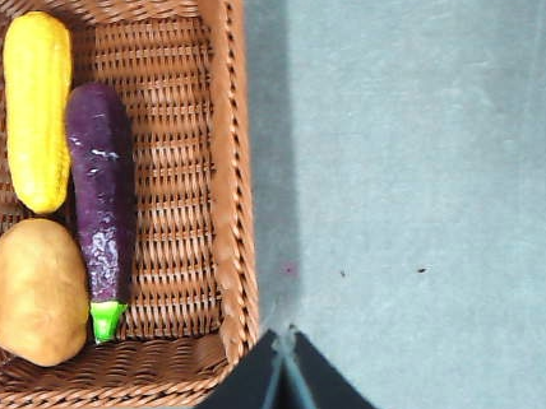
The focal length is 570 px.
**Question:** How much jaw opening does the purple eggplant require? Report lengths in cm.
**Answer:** roughly 3.7 centimetres

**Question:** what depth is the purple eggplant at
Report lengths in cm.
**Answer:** roughly 36.6 centimetres

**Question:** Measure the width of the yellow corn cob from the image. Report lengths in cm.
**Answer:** roughly 3.9 centimetres

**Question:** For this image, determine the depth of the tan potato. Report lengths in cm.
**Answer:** roughly 34.3 centimetres

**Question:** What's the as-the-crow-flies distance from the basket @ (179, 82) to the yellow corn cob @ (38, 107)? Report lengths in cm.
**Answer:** roughly 9.5 centimetres

